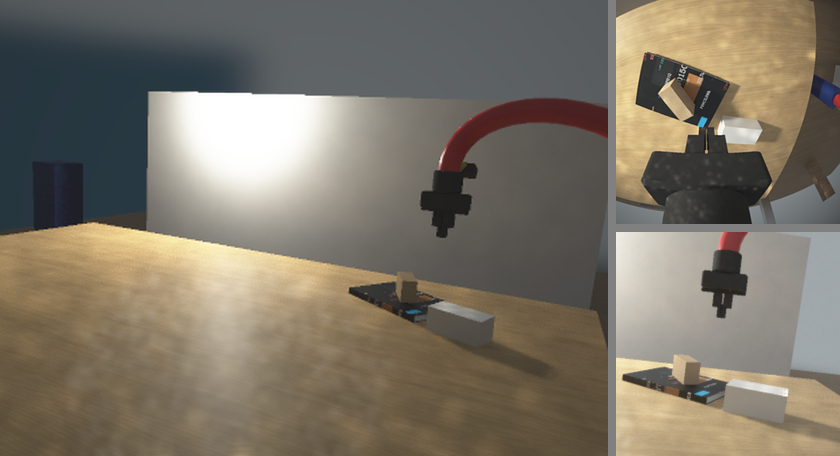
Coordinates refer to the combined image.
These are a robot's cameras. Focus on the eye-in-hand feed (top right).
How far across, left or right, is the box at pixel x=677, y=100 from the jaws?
left: 2.3 inches
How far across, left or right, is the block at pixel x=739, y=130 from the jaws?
right: 3.2 inches
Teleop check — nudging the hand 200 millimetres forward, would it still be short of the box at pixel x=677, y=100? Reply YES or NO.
NO
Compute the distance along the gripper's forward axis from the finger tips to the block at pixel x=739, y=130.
4.6 inches
